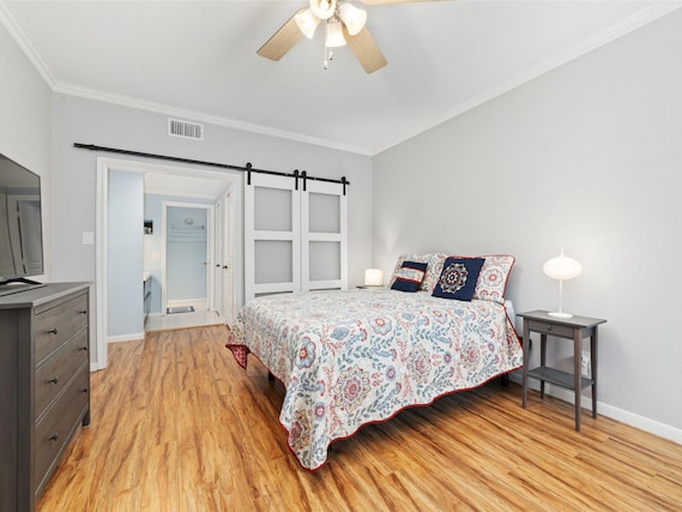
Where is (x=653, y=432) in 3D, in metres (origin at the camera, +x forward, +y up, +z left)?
(1.84, -1.10, -1.96)

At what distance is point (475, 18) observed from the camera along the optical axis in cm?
199

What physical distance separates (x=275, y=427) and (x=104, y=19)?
291 centimetres

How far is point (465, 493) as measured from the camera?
55.6 inches

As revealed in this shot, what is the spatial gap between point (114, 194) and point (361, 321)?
13.0 feet

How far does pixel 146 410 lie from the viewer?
226cm

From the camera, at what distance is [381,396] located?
178cm

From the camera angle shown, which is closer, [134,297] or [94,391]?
[94,391]

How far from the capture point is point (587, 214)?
2.19 m

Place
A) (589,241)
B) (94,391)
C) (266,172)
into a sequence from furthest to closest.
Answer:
(266,172) → (94,391) → (589,241)

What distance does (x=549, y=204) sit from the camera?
2.43m

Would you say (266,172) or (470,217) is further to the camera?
(266,172)

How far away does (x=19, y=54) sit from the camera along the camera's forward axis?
7.75ft

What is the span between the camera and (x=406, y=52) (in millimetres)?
2350

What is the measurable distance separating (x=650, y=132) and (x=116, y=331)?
18.4 ft

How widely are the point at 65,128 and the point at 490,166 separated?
13.1 ft

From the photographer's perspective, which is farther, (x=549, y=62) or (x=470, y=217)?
(x=470, y=217)

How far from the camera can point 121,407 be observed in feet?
7.59

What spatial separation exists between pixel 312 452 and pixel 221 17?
2665 mm

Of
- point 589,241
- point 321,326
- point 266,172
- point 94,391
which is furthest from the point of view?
point 266,172

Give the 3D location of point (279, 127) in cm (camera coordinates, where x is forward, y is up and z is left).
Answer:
(384, 157, 74)

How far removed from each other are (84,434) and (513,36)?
385cm

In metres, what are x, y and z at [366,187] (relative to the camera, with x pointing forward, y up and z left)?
(4.63, 1.03, -0.39)
